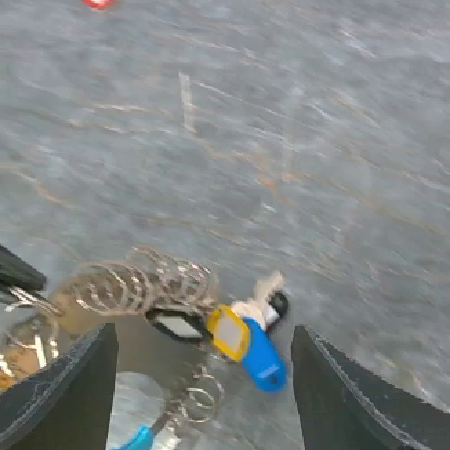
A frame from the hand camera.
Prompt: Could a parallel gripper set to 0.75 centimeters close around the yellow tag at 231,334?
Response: No.

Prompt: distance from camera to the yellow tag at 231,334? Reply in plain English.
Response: 26.5 centimeters or so.

